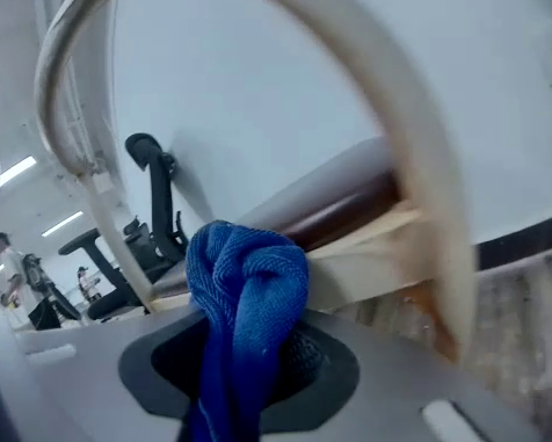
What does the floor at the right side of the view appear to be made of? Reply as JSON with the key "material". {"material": "wood or wood-look planks"}
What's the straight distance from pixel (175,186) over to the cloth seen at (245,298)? roughly 1.255 metres
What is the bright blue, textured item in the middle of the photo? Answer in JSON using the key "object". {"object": "cloth"}
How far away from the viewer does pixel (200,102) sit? It's roughly 0.582 metres from the lens.
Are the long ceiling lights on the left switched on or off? Switched on
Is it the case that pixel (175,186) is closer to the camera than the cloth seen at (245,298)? No.
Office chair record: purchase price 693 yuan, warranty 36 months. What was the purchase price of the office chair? 693 yuan
